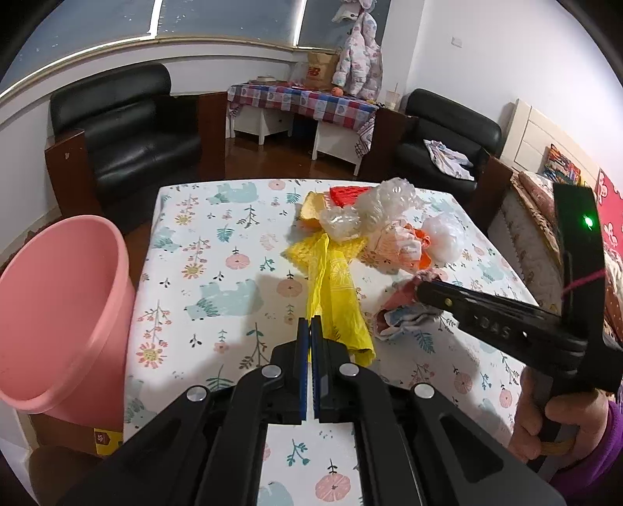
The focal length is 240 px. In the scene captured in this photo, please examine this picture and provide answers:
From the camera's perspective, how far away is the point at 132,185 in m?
0.75

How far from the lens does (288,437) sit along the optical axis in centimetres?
12.6

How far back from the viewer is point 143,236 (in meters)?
0.89

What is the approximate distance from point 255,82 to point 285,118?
474mm

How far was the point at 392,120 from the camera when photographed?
1199mm

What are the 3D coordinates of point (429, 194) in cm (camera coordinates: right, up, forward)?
(22.9, 13.6, 40.8)

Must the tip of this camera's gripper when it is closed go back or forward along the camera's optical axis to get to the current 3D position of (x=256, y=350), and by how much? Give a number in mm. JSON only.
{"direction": "forward", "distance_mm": 38}

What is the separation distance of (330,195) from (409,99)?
72.22 inches

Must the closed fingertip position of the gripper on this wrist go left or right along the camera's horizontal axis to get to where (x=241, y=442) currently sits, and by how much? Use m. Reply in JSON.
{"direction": "left", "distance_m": 0.017}

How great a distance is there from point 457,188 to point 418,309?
51.06 inches

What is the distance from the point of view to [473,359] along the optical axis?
7.16 inches

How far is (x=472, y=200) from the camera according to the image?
1.15m

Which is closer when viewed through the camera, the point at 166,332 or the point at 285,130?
the point at 166,332

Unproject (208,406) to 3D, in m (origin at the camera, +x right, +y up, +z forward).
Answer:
(-0.032, -0.045, 0.061)

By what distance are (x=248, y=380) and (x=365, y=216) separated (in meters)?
0.19

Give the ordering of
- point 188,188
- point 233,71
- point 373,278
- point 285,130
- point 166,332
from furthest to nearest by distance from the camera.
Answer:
point 285,130
point 233,71
point 188,188
point 373,278
point 166,332

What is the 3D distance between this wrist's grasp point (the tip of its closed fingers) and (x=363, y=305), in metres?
0.10

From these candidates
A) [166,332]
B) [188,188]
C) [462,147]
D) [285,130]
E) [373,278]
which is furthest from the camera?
[285,130]

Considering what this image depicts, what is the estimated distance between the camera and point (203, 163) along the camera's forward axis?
42.07 inches

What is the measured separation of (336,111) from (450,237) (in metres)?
1.51

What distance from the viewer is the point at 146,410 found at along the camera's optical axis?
109 millimetres

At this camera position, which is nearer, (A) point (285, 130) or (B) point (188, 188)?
(B) point (188, 188)

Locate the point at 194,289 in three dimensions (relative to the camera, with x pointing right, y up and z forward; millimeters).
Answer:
(-103, -22, 195)

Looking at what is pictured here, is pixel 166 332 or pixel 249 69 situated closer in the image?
pixel 166 332

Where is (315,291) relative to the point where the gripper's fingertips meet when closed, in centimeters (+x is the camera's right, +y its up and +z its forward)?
(0.3, 1.9, 1.2)

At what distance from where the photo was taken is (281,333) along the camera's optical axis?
0.603 ft

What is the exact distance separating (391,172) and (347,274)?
57.32 inches
